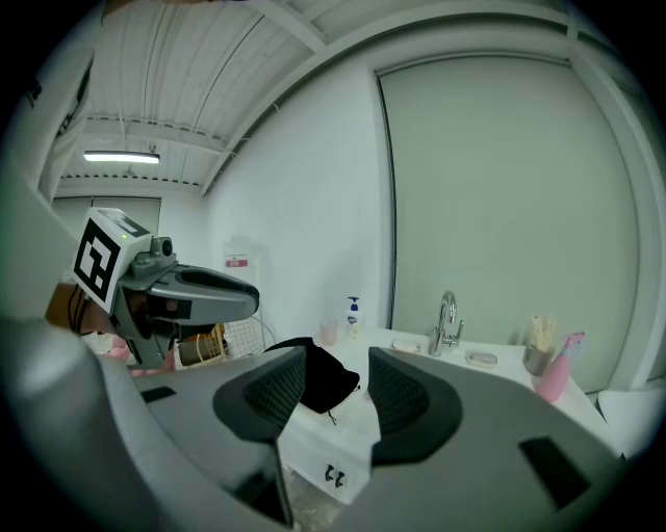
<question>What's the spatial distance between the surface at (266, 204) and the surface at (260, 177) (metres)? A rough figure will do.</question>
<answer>0.37 metres</answer>
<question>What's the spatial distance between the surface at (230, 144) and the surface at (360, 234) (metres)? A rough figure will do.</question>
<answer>2.35 metres</answer>
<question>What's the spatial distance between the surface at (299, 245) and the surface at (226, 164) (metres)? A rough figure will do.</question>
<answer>2.59 metres</answer>
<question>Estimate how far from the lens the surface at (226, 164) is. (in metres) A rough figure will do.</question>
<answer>2.11 metres</answer>
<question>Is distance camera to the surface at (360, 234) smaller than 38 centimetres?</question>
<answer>Nope</answer>
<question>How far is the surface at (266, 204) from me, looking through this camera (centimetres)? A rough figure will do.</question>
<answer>121 centimetres</answer>
